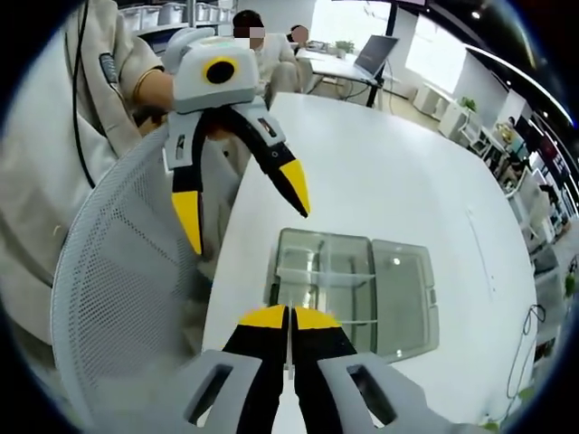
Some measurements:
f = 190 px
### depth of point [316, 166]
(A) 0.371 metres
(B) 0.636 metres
A

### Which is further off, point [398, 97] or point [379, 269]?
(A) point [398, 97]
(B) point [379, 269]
A

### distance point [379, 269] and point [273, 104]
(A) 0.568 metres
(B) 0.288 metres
A

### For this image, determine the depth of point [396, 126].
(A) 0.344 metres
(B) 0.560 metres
B

